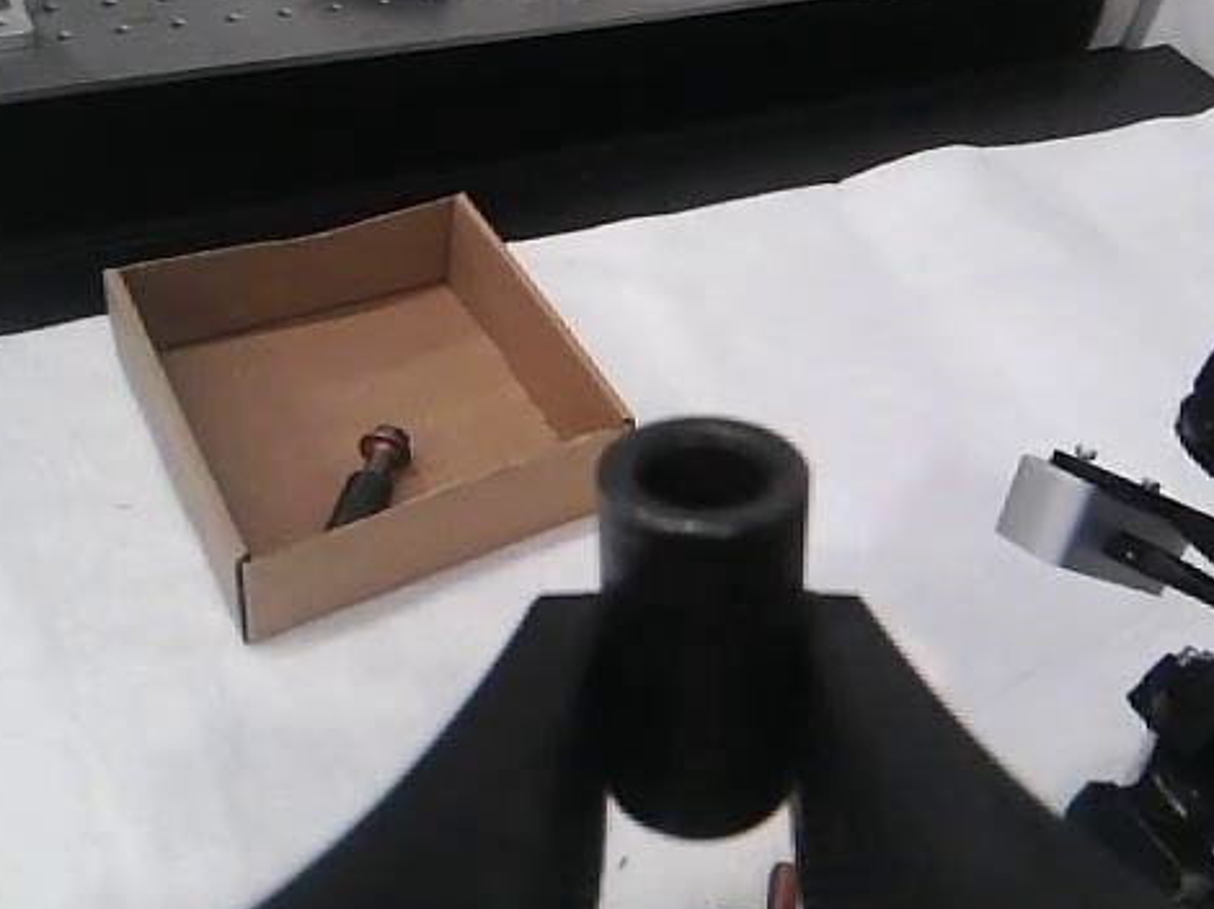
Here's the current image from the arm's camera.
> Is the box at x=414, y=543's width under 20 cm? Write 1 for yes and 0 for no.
1
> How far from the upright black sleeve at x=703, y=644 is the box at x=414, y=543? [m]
0.360
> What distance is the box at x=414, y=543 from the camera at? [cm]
44.8
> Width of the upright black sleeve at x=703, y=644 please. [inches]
0.7
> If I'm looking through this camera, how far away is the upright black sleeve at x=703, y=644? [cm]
10.4
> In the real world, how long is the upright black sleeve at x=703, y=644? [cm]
3.7
